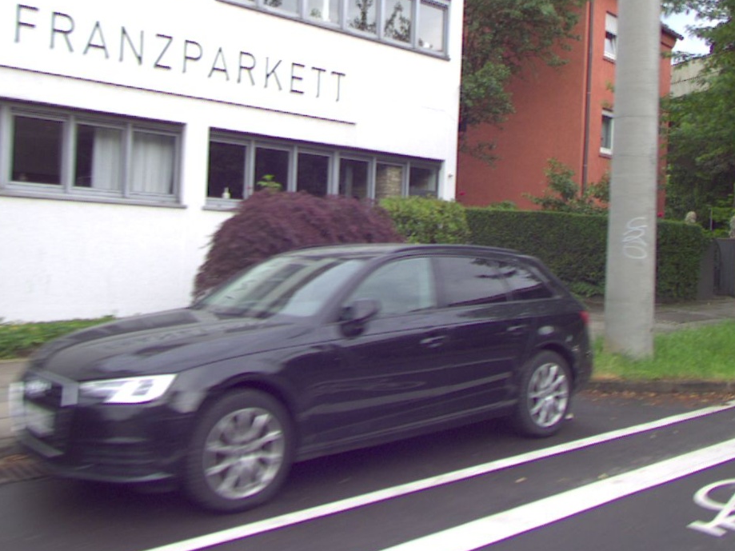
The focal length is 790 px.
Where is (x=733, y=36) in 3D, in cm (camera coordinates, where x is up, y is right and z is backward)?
(356, 560, -1251)

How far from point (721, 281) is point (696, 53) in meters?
7.75

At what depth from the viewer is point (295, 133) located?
16.4m

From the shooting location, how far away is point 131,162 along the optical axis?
1461 cm

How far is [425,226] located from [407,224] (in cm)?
36

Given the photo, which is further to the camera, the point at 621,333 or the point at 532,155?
the point at 532,155

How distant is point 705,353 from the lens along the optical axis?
29.7ft

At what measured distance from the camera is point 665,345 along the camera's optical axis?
30.9 feet

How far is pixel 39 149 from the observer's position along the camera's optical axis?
61.6 ft

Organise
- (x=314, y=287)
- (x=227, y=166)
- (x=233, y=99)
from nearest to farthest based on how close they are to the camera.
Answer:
1. (x=314, y=287)
2. (x=233, y=99)
3. (x=227, y=166)

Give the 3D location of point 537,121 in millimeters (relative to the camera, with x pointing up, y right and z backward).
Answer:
(4420, 5058, -23986)

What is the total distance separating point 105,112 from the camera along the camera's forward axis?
1369cm

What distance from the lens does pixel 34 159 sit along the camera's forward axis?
18.7 meters

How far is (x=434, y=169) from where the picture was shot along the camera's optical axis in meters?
19.9

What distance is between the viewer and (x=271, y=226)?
1093 cm

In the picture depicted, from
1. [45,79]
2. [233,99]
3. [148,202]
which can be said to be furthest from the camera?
[233,99]

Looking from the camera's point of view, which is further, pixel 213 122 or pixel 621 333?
pixel 213 122

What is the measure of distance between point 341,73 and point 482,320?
12.3 meters

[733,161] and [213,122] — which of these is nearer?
[213,122]

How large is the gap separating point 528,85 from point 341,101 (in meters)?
9.09

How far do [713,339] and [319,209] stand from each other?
5.35 meters

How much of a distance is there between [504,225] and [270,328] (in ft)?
46.6

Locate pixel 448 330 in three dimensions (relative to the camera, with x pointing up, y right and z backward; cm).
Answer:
(-35, 53, -542)
